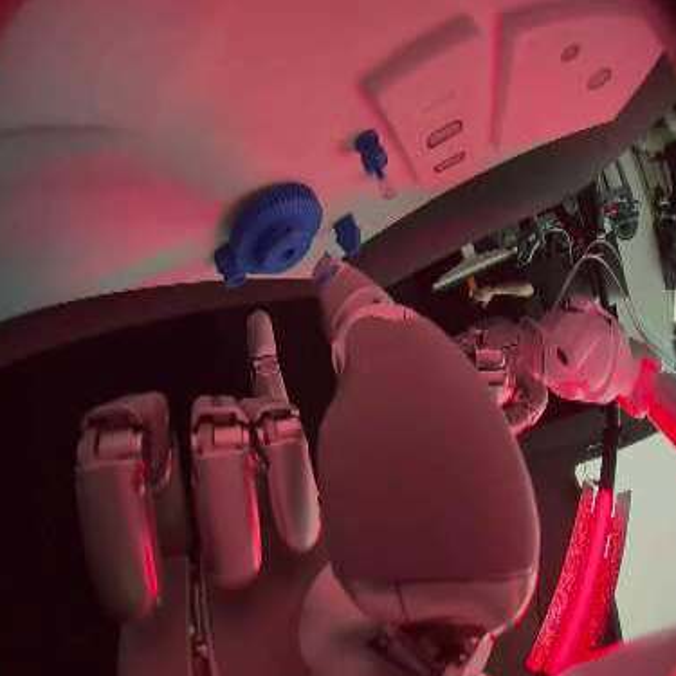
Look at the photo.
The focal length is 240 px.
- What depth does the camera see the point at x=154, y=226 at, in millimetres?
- It's roughly 100mm from the lens.
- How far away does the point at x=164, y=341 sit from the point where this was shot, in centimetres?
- About 22.9cm from the camera.
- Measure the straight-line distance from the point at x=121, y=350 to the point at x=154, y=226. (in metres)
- It's about 0.161m.
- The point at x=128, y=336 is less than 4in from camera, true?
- No
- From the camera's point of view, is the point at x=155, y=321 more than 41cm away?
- No
